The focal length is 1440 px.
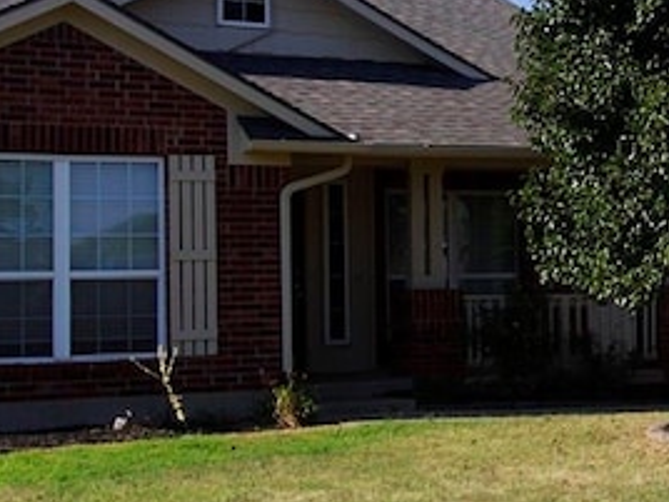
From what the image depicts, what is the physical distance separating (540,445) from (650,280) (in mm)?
1773

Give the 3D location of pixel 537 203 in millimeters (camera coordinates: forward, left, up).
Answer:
(12083, -1714, 397)

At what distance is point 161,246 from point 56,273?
0.95m

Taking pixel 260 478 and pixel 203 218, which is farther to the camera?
pixel 203 218

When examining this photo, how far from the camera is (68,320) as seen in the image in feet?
41.9

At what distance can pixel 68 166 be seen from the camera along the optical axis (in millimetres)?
12739

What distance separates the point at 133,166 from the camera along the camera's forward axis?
12995 mm

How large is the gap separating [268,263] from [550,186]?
2.87 metres

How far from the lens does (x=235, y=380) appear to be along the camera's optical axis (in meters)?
13.4

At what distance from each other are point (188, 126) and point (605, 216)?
13.4 feet

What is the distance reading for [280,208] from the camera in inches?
531

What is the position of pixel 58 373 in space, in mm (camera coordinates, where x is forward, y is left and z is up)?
(12693, 2335, -1029)

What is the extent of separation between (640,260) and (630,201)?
492 millimetres

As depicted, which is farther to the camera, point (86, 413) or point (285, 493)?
point (86, 413)

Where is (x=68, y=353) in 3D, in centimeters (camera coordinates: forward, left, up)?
(1278, 227, -87)

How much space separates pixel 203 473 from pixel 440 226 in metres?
5.00

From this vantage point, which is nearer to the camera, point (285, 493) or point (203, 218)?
point (285, 493)

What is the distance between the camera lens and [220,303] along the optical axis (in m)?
13.3

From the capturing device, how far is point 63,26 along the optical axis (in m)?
12.7

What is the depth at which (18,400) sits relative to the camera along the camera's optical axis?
12.5 metres

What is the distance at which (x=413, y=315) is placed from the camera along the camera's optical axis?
47.5 ft
